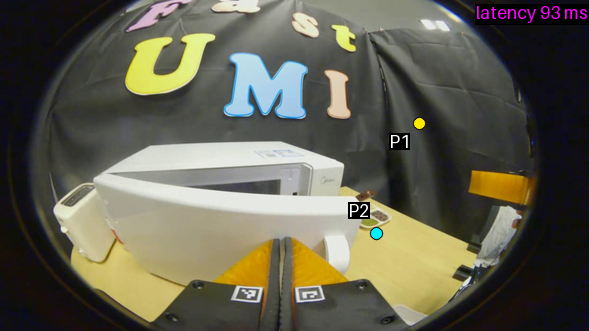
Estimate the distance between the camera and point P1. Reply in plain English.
The camera's distance to point P1 comes out to 0.851 metres.
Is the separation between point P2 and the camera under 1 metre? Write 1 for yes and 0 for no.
1
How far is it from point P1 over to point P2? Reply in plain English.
The real-world distance between point P1 and point P2 is approximately 0.871 metres.
